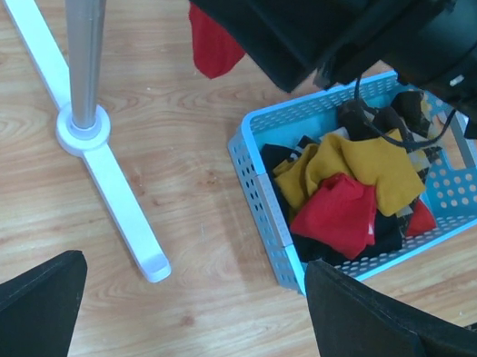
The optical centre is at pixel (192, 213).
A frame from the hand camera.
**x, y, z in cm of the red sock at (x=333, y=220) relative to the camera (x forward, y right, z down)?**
43.9, 15.9, 0.8

